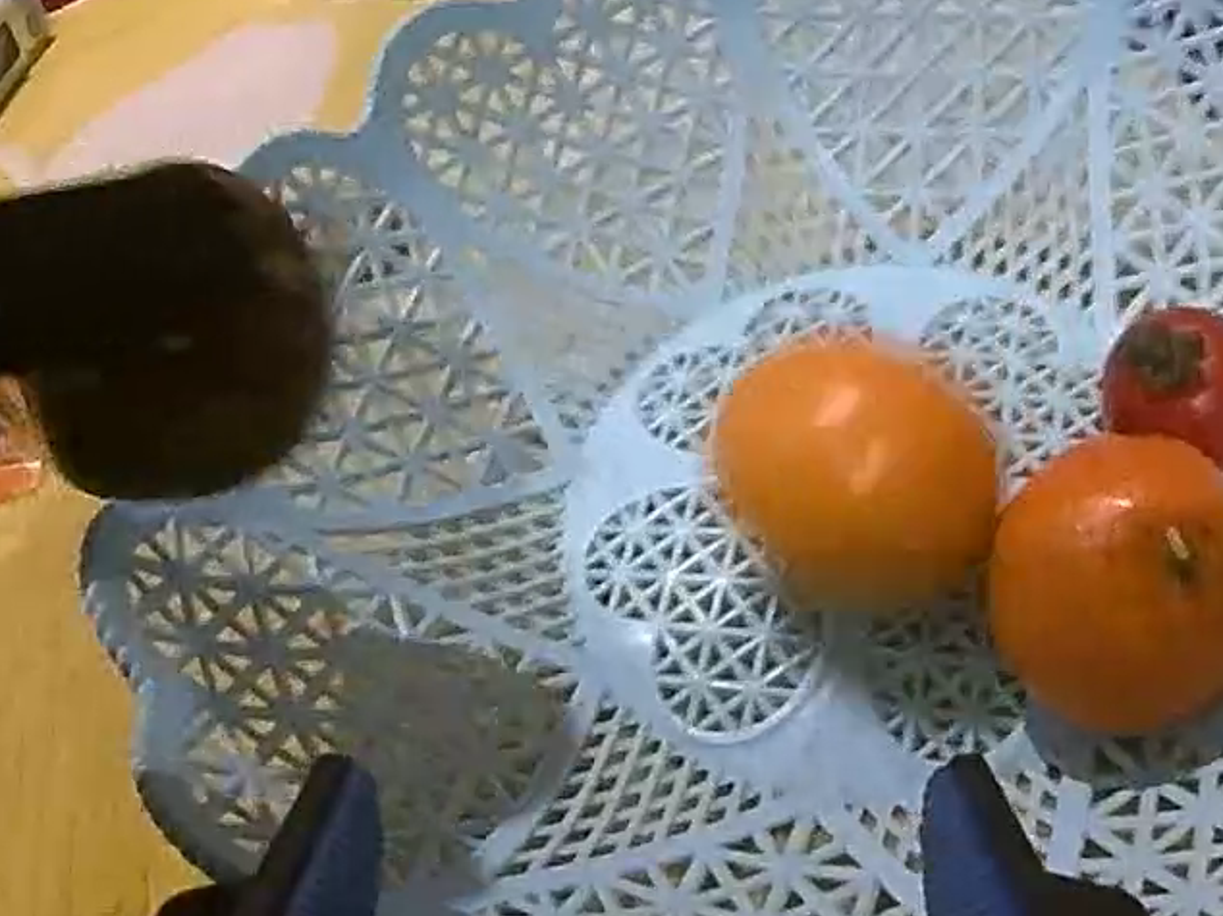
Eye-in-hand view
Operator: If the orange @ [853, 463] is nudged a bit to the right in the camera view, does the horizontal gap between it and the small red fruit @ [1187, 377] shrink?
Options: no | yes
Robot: yes
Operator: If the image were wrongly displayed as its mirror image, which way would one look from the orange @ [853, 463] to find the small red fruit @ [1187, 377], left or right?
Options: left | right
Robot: left
